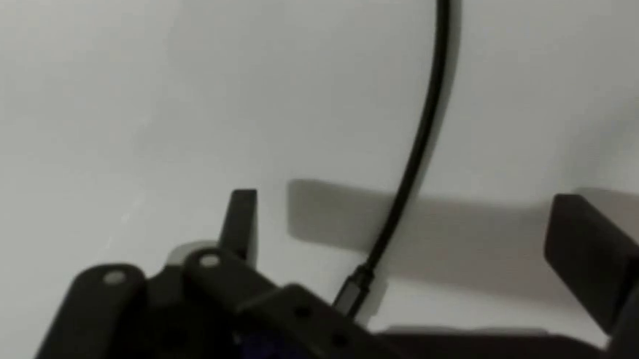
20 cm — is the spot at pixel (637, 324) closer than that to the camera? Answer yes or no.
yes
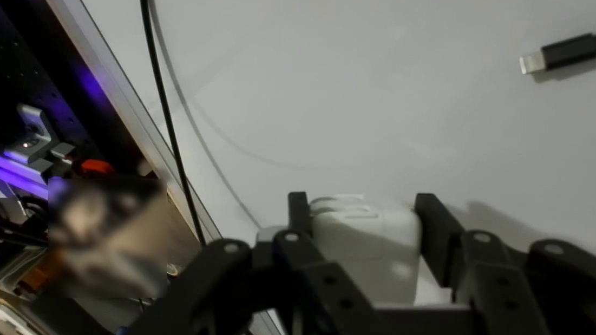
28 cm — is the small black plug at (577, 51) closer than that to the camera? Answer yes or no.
yes
